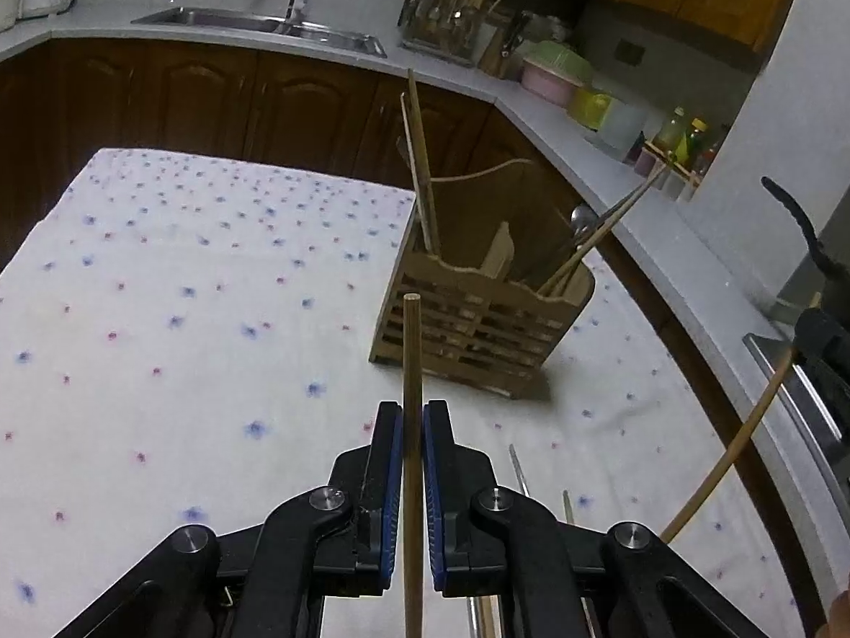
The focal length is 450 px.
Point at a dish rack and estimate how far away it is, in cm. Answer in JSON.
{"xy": [490, 333], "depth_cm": 34.9}
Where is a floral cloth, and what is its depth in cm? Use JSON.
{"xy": [162, 362], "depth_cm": 30.3}
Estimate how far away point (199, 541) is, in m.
0.065
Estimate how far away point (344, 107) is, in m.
1.208
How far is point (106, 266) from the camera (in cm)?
35.0
